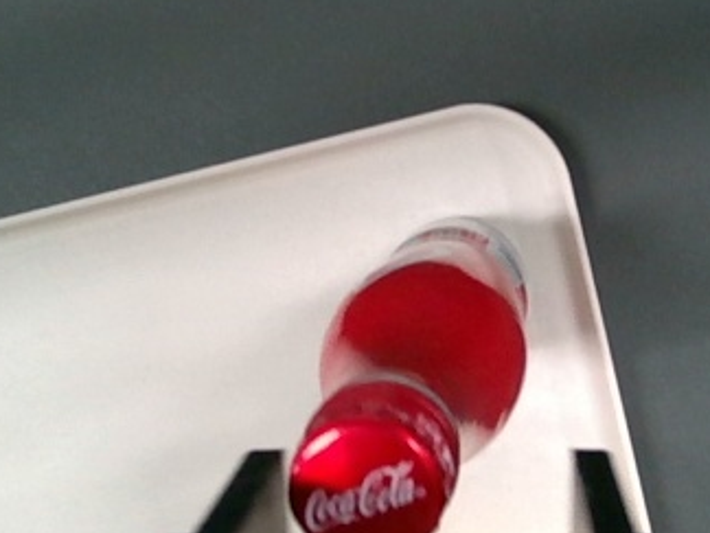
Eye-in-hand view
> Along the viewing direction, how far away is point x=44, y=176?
33.9 centimetres
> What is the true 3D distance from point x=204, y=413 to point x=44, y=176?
10.9 centimetres
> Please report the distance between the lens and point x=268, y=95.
32.0 centimetres
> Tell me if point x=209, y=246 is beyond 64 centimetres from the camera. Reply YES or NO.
NO
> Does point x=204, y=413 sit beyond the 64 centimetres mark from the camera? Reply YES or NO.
NO
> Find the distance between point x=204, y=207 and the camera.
32.9 centimetres
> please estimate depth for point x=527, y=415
31.8 centimetres
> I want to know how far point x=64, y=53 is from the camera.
33.1 centimetres
